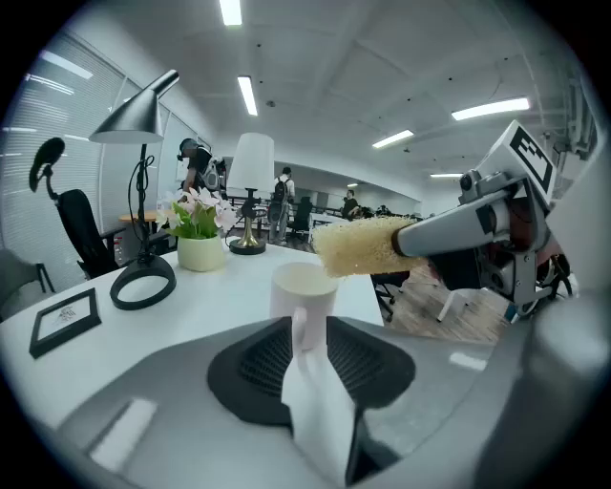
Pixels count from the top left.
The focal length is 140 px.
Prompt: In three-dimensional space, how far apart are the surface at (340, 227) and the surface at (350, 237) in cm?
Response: 1.3

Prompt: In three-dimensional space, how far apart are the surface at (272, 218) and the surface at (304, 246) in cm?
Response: 95.9

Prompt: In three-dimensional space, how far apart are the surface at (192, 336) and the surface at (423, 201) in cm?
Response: 623.2

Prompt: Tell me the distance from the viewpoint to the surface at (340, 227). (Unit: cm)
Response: 11.8

